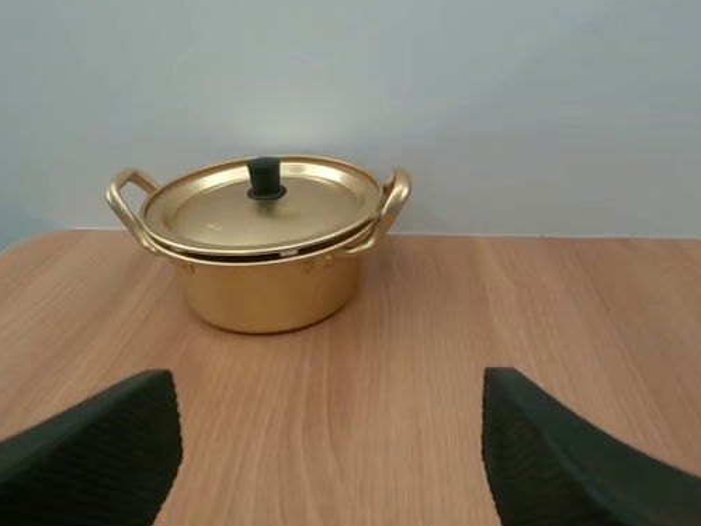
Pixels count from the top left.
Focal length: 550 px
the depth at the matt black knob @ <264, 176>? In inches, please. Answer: 14.6 in.
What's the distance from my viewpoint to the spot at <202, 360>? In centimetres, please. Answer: 35.8 cm.
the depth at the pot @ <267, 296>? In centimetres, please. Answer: 34.6 cm.
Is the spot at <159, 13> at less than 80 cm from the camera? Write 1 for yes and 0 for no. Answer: 1
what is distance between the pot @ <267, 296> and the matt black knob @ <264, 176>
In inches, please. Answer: 3.3 in.
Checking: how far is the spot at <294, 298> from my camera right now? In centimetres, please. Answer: 35.3 cm.
